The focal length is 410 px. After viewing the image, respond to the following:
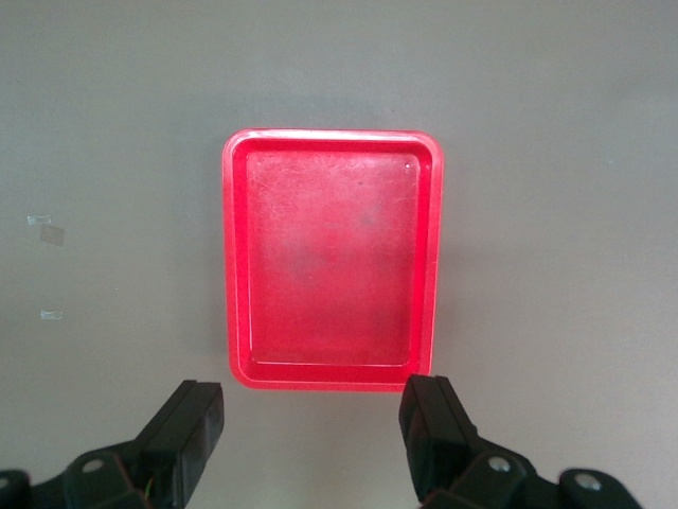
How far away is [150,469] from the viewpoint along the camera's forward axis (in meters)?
0.129

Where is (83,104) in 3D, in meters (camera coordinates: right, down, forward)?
(-0.323, -0.190, 0.507)

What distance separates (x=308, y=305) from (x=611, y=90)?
46.2 cm

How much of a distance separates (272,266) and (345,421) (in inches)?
9.63

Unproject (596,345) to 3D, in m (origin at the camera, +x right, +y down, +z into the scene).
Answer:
(0.348, 0.121, 0.553)

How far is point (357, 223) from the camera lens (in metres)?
0.528

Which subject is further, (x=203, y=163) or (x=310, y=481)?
(x=310, y=481)

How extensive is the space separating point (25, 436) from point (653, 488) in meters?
0.917

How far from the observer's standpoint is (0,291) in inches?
21.80

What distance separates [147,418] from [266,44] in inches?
21.01

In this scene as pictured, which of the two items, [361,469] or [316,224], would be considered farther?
[361,469]

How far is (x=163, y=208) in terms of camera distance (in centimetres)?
53.0

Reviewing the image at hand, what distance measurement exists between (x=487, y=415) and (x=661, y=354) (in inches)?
9.77

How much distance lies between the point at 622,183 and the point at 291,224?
1.386ft

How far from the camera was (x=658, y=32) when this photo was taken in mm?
481

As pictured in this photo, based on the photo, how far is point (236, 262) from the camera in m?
0.517

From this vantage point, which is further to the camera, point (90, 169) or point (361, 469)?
point (361, 469)

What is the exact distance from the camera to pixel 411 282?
540 mm

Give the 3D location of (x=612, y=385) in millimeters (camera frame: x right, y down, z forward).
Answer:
(377, 180, 564)

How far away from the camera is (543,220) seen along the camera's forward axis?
52.4 centimetres

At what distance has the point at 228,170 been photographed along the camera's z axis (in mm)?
494
